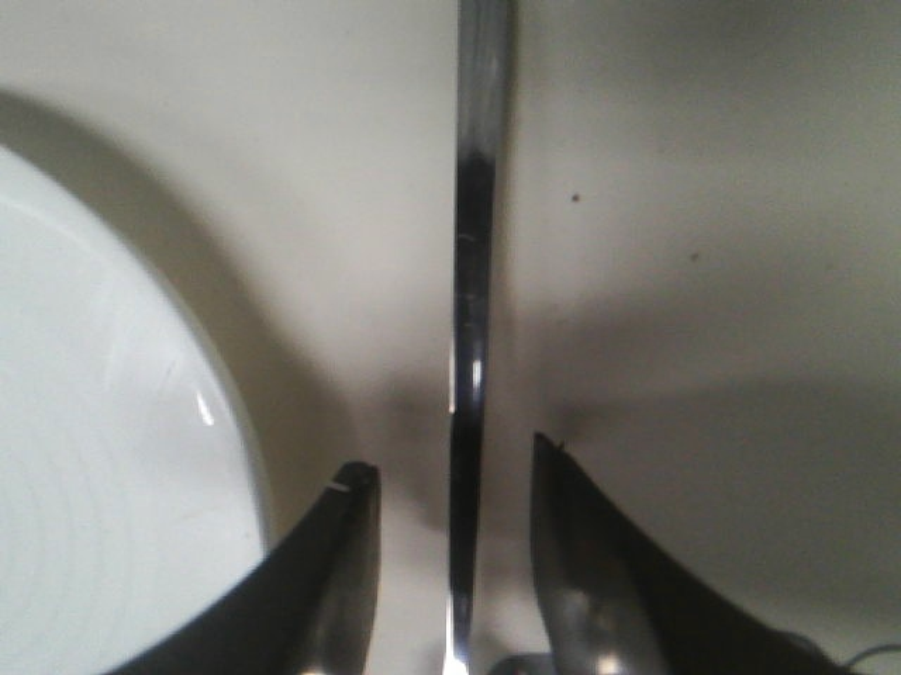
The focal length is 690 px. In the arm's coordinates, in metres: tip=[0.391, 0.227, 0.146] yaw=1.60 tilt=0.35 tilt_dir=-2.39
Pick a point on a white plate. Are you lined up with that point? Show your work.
White plate: pixel (130, 509)
Where the gripper would land: (489, 469)
Error right in the picture ≈ -0.077 m
Error up in the picture ≈ -0.011 m
Picture right, in the arm's axes = (cos(yaw), sin(yaw)) = (cos(1.60), sin(1.60)) = (-0.029, 1.000)
Picture up, in the arm's axes = (-sin(yaw), cos(yaw)) = (-1.000, -0.029)
Move = error right · picture right + error up · picture up = -0.077 · (-0.029, 1.000) + (-0.011) · (-1.000, -0.029) = (0.013, -0.077) m
New position = tip + move = (0.391, 0.227) + (0.013, -0.077) = (0.404, 0.150) m
Distance to move = √(0.013² + (-0.077)²) = 0.078 m
Lined up (within 0.02 m)? 0.078 ≥ 0.02, so no
